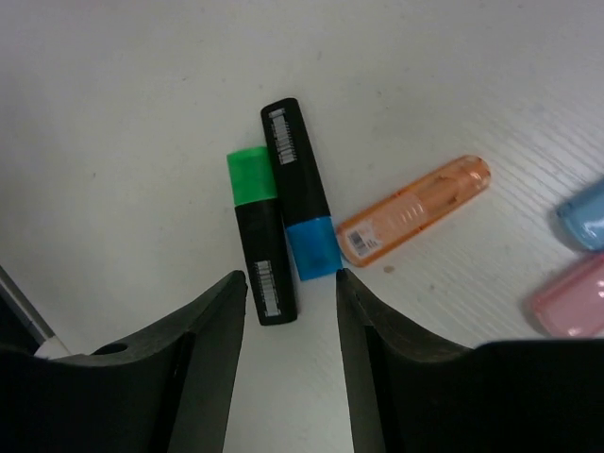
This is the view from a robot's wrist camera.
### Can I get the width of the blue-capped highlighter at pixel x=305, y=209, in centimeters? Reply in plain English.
About 2.6 centimeters.

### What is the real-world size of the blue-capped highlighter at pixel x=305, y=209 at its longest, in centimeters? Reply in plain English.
I'd put the blue-capped highlighter at pixel x=305, y=209 at 10.3 centimeters.

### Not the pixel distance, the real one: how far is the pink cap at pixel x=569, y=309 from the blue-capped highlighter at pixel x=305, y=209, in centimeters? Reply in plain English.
It's about 13.5 centimeters.

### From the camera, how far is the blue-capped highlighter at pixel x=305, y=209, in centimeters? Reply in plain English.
Depth: 20.5 centimeters.

